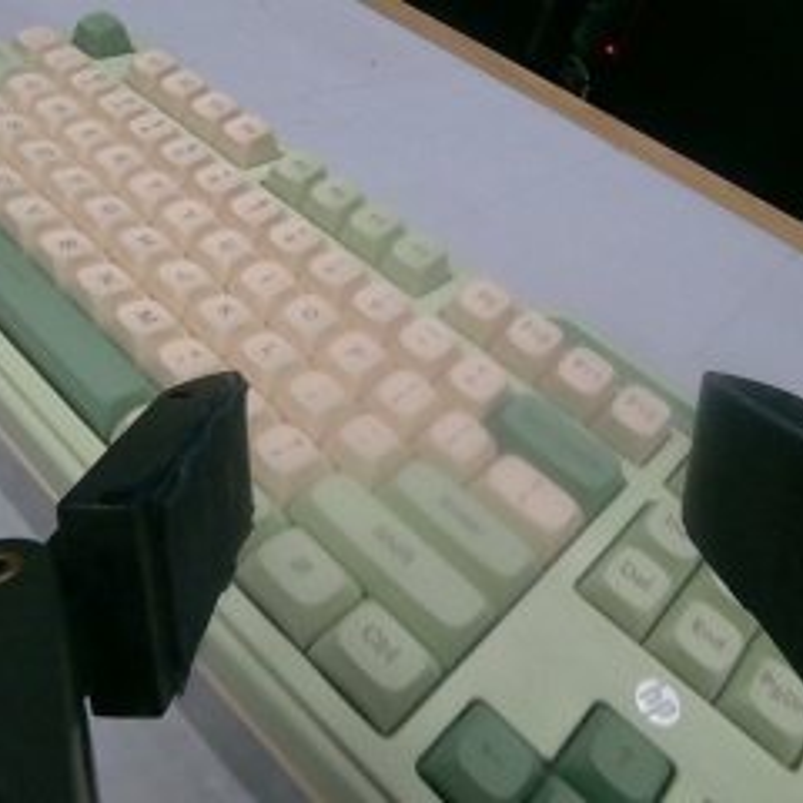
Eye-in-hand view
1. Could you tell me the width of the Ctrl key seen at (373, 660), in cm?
2.1 cm
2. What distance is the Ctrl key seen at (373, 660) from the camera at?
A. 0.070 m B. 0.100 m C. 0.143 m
C.
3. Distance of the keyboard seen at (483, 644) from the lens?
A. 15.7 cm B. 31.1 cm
A.
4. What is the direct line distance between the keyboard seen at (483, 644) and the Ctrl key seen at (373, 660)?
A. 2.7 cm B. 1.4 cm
A.
